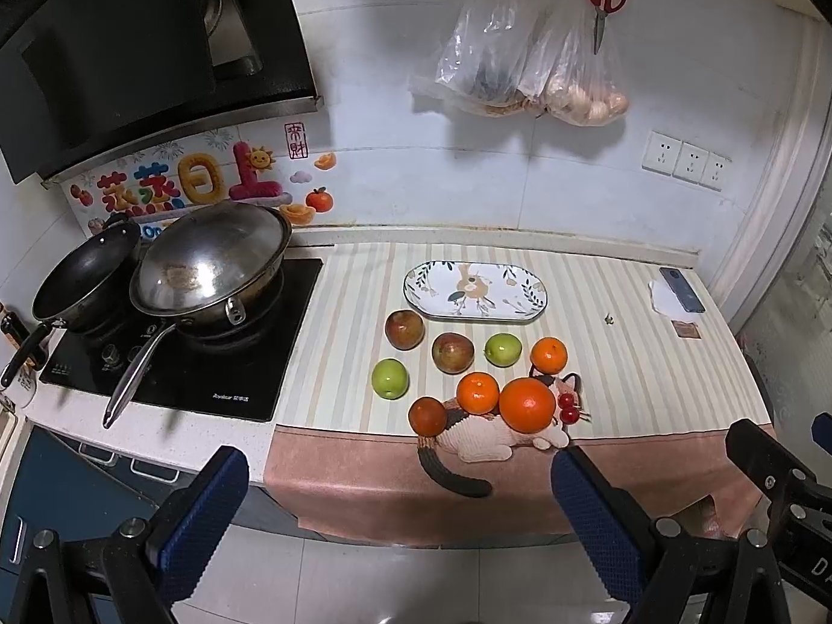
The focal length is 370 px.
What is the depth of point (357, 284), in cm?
74.6
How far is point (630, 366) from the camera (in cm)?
58.8
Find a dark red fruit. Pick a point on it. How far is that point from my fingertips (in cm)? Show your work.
Where the fingertips would meet: pixel (397, 436), depth ~ 13.1 cm
Dark red fruit: pixel (427, 415), depth ~ 50.5 cm
Forward = object depth - fingertip depth = 50.5 - 13.1 = 37.4 cm
Right of the fingertips ~ 4.1 cm
Down from the fingertips ~ 7.0 cm
Straight-line distance = sqrt(forward**2 + right**2 + down**2) = sqrt(37.4**2 + 4.1**2 + 7.0**2) = 38.3 cm
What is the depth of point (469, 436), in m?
0.523
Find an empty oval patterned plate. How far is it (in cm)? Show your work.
Location: (523, 310)
Edges: (402, 288), (546, 294)
Size in pixels = sqrt((546 - 402)**2 + (294 - 288)**2) = 144 px
True size ~ 28.4 cm
Distance from the camera = focal length * true size / size in pixels = 370 * 28.4 / 144 = 73.0 cm
